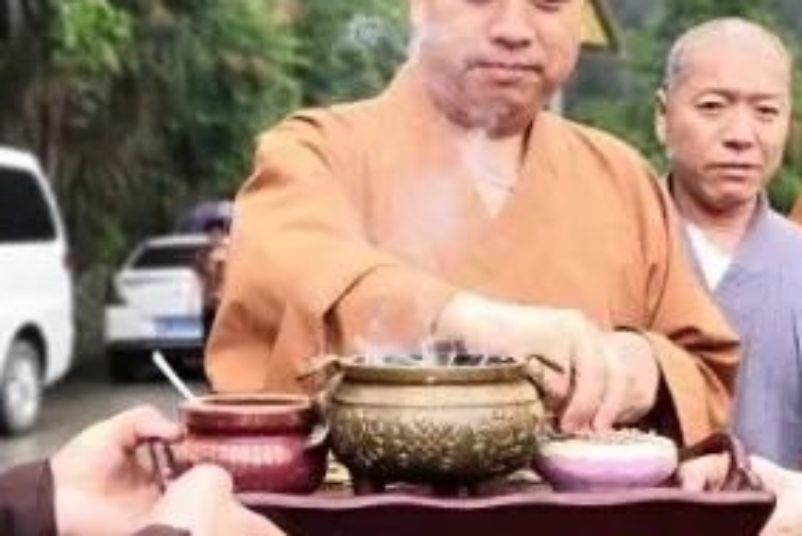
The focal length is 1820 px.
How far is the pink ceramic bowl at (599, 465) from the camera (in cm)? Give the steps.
Endpoints: (537, 468), (679, 458)
Real span ≈ 16.7 cm
Span in pixels = √((679 - 537)² + (468 - 458)²) = 142 px
Distance from the camera = focal length × real span / span in pixels = 1820 × 16.7 / 142 = 214.0 cm
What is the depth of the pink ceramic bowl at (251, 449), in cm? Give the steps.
Endpoints: (176, 450), (327, 450)
Real span ≈ 17.8 cm
Span in pixels = 327 - 176 = 151 px
Distance from the camera = focal length × real span / span in pixels = 1820 × 17.8 / 151 = 214.5 cm
